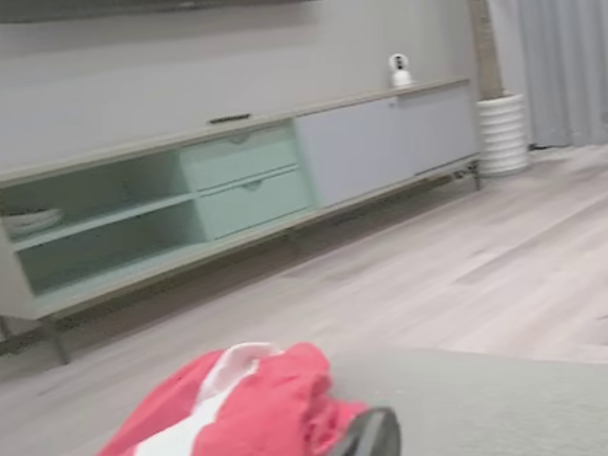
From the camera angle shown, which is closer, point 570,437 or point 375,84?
point 570,437

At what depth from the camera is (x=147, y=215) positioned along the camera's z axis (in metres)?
2.433

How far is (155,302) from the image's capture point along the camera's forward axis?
2597 millimetres

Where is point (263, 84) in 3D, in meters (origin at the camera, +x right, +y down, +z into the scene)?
(-0.129, -0.528, 3.039)

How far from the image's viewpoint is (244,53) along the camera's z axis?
2.996m

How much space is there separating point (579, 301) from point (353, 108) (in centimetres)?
142.1

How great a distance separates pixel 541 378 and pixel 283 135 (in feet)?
7.329

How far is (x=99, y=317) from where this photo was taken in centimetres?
260.2

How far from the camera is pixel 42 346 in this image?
2409mm

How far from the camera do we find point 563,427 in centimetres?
36.8

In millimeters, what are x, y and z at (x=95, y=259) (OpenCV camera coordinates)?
(-577, 105, 2353)

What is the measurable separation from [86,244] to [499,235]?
1242mm

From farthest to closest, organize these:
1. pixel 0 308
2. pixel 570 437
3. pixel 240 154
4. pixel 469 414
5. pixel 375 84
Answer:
pixel 375 84 > pixel 240 154 > pixel 0 308 > pixel 469 414 > pixel 570 437

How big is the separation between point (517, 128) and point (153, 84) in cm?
170.5

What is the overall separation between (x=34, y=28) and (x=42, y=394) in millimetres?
1126

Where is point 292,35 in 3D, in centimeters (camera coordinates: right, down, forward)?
(-2.0, -74.0, 314.3)

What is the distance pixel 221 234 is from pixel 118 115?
519 mm

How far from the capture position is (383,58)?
3.458m

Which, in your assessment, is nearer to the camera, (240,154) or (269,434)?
(269,434)

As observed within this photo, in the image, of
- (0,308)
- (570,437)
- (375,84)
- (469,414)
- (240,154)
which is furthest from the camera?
(375,84)

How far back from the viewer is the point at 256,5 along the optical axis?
2978mm

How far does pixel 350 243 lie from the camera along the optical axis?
2.857 meters
